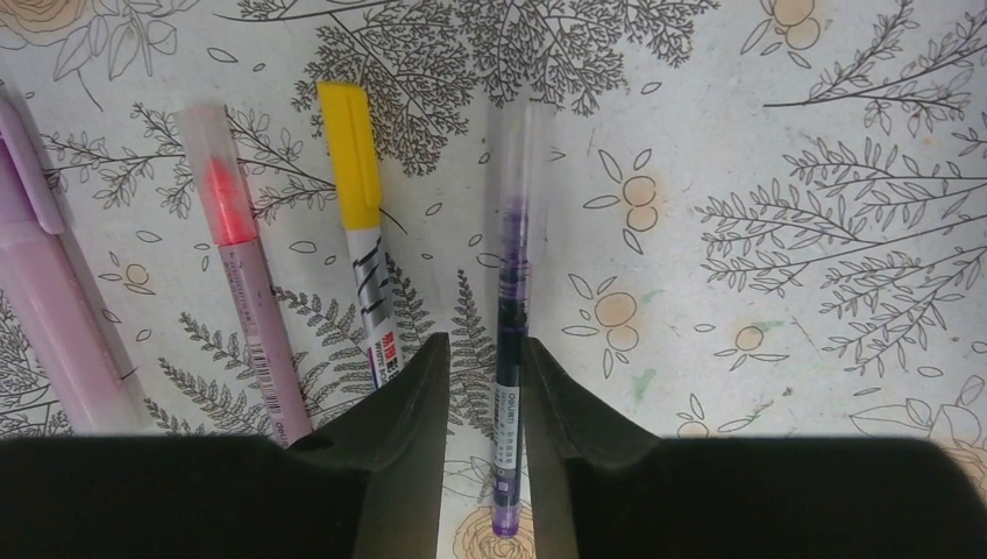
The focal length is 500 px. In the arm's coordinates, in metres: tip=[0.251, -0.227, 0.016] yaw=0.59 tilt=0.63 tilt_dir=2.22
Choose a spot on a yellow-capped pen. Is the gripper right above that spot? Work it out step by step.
Yellow-capped pen: pixel (340, 96)
Going straight down, the gripper lands at: (490, 334)
Gap right in the image ≈ -0.041 m
Gap up in the image ≈ 0.071 m
Image right, in the arm's axes = (cos(yaw), sin(yaw)) = (cos(0.59), sin(0.59)) = (0.831, 0.556)
Image up, in the arm's axes = (-sin(yaw), cos(yaw)) = (-0.556, 0.831)
Move = gap right × image right + gap up × image up = -0.041 × (0.831, 0.556) + 0.071 × (-0.556, 0.831) = (-0.074, 0.036) m
New position = tip + move = (0.251, -0.227) + (-0.074, 0.036) = (0.177, -0.191) m
Length of the move = √((-0.074)² + 0.036²) = 0.082 m
Lined up (within 0.02 m)? 0.082 ≥ 0.02, so no
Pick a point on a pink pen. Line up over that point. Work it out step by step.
Pink pen: pixel (204, 128)
Going straight down, the gripper lands at: (490, 334)
Gap right in the image ≈ -0.082 m
Gap up in the image ≈ 0.062 m
Image right, in the arm's axes = (cos(yaw), sin(yaw)) = (cos(0.59), sin(0.59)) = (0.831, 0.556)
Image up, in the arm's axes = (-sin(yaw), cos(yaw)) = (-0.556, 0.831)
Move = gap right × image right + gap up × image up = -0.082 × (0.831, 0.556) + 0.062 × (-0.556, 0.831) = (-0.103, 0.006) m
New position = tip + move = (0.251, -0.227) + (-0.103, 0.006) = (0.148, -0.221) m
Length of the move = √((-0.103)² + 0.006²) = 0.103 m
Already lined up (within 0.02 m)? 0.103 ≥ 0.02, so no
